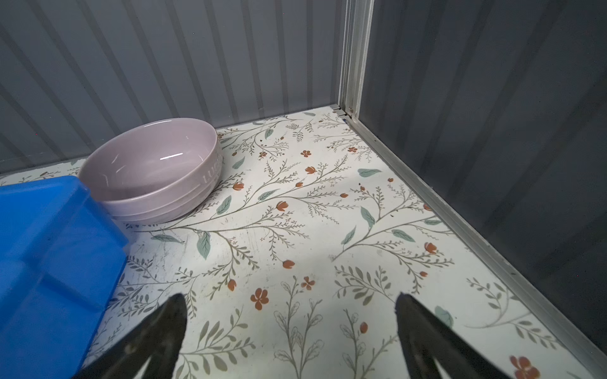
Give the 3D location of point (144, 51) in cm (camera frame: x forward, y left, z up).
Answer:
(35.0, 24.3, 20.6)

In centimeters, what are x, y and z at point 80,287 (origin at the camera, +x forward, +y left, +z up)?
(16.5, 16.5, -7.5)

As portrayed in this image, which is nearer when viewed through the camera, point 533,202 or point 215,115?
point 533,202

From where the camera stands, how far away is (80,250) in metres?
0.17

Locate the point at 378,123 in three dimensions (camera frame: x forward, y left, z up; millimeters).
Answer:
(431, -174, 117)

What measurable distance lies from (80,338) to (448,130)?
1.403 feet

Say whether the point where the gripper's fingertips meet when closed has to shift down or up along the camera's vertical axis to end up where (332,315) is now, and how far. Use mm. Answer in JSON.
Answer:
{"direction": "down", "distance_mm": 53}

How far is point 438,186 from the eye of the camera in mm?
320

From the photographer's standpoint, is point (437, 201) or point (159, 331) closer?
point (159, 331)

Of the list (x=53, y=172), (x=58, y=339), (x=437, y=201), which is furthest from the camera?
(x=53, y=172)

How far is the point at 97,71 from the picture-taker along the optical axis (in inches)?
13.74

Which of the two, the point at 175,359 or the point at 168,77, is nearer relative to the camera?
the point at 175,359

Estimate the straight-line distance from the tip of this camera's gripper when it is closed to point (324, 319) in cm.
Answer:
10.4

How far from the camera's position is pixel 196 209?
278mm

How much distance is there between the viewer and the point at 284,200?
0.28 m

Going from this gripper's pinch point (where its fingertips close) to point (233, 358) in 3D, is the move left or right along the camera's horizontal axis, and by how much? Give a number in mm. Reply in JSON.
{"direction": "left", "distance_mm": 45}

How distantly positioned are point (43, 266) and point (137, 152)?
20.6 cm

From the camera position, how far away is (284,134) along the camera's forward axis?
0.39 m

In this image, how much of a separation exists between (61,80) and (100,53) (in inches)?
3.13

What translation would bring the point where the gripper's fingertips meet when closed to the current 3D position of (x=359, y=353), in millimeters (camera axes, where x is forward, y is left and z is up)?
(66, -52, -69)

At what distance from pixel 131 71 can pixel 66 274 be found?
1.111 feet

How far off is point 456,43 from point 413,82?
7.2cm

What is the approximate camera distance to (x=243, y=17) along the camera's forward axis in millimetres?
357

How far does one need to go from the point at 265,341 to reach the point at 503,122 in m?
0.30

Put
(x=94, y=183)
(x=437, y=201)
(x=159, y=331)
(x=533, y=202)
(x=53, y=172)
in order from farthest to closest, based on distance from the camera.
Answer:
(x=53, y=172) → (x=437, y=201) → (x=94, y=183) → (x=533, y=202) → (x=159, y=331)

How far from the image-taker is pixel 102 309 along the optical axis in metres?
0.19

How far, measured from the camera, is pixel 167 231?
0.26 metres
